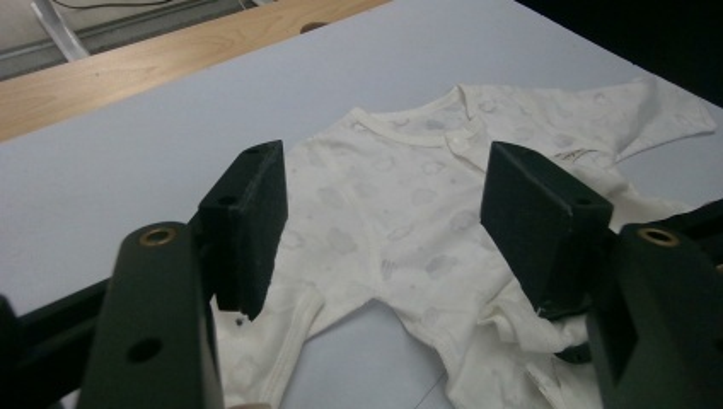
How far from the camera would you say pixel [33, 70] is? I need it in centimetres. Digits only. 118.7
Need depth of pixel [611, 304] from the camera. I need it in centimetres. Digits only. 7.3
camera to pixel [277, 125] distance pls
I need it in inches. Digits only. 11.6
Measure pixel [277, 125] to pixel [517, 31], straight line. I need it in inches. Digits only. 12.7
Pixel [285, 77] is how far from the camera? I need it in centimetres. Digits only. 33.0
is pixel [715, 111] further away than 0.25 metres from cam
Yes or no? yes
